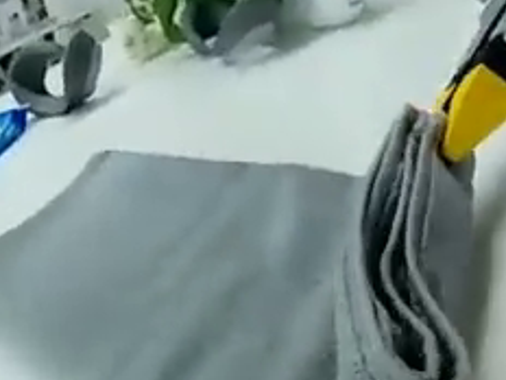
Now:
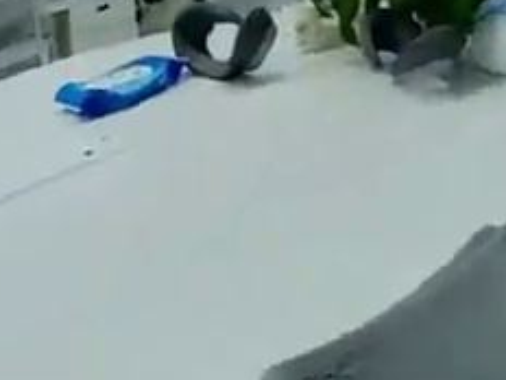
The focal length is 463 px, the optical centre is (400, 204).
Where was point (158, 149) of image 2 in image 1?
[12, 195]
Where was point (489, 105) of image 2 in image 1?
[320, 57]
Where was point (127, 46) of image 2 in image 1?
out of view
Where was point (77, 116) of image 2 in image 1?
out of view
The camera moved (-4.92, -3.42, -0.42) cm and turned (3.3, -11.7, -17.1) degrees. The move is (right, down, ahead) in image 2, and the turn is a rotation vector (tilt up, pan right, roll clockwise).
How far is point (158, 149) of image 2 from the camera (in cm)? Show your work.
Same point in image 1: (12, 195)
Lens distortion: too large to triangulate
Depth by eye: about 40.8 cm
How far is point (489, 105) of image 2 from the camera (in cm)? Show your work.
Same point in image 1: (320, 57)
Lens distortion: too large to triangulate
Depth by eye: about 56.5 cm
